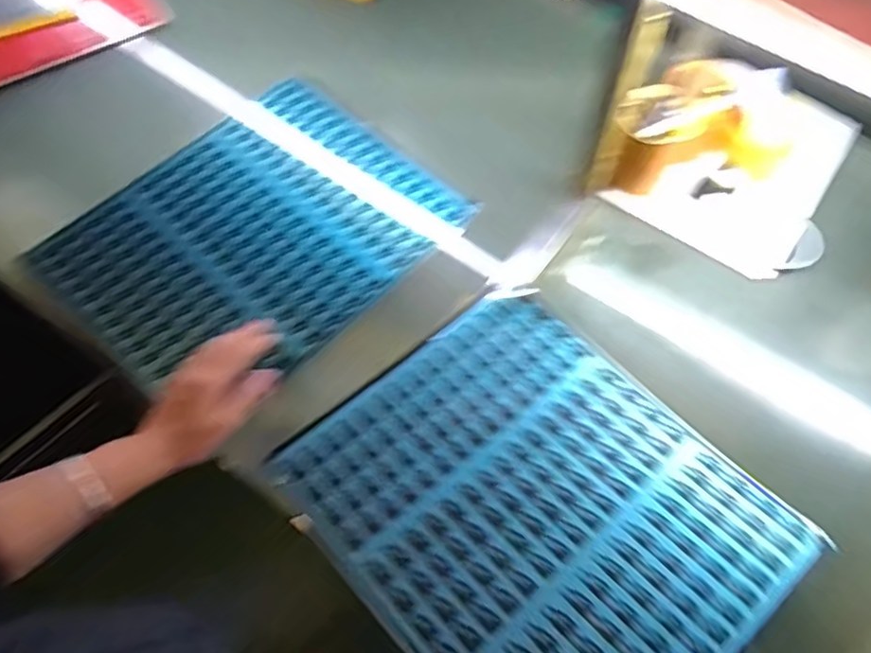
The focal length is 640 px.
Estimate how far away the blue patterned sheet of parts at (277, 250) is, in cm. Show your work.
Opposite edges: (105, 347), (401, 152)
Real size ≈ 41.1 cm
Apparent size = √((401 - 105)² + (347 - 152)²) = 354 px
Depth = focal length × real size / apparent size = 640 × 41.1 / 354 = 74.3 cm
